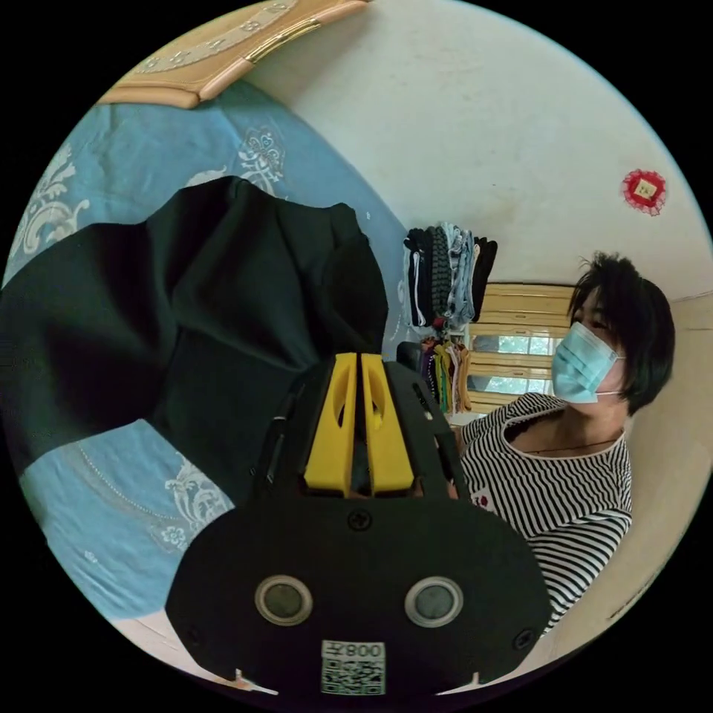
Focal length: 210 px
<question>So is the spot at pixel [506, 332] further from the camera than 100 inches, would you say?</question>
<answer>no</answer>
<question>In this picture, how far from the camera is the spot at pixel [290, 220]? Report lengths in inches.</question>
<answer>Depth: 13.2 inches.</answer>
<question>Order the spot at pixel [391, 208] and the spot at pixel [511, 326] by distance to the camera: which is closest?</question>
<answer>The spot at pixel [391, 208], I think.</answer>
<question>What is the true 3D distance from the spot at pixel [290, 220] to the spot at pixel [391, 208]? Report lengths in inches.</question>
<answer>I'd say 30.0 inches.</answer>
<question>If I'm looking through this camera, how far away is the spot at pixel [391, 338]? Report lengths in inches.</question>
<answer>Looks like 36.9 inches.</answer>
